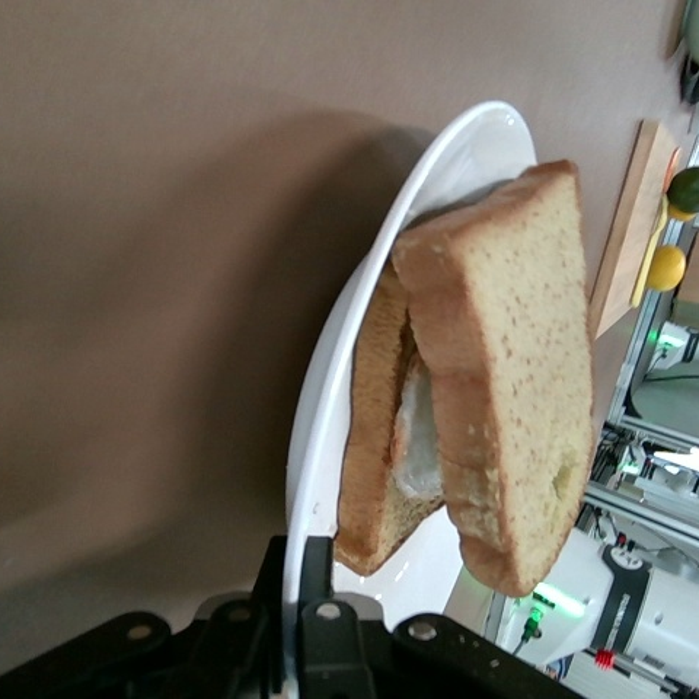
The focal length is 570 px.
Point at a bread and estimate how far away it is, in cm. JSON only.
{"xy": [492, 270], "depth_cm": 14.8}
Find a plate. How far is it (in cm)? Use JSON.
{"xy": [482, 149], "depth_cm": 17.7}
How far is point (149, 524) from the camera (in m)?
0.14
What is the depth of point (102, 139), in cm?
10.4
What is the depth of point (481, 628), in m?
0.64
